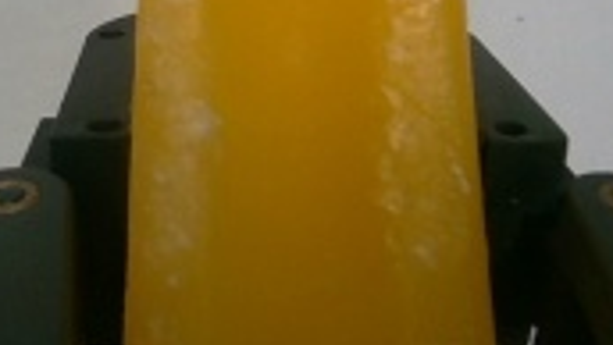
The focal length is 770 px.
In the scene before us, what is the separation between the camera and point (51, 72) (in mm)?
171

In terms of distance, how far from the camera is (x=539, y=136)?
3.31 inches

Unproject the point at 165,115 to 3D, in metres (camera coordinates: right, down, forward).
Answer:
(-0.014, -0.006, 0.074)

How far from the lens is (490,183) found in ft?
0.275

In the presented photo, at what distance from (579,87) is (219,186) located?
151mm

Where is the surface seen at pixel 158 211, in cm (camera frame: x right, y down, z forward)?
(-1.4, 0.4, 7.2)

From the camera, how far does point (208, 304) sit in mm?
71

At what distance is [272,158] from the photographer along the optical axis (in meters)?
0.073

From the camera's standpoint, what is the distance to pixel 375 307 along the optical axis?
0.072 metres

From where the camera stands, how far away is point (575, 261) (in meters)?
0.078

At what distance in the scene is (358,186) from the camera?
0.073 metres

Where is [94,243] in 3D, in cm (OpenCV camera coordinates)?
(-2.3, 0.8, 8.4)

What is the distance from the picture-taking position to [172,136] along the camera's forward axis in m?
0.073

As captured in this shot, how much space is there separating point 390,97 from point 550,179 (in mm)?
21

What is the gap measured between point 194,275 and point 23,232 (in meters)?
0.016
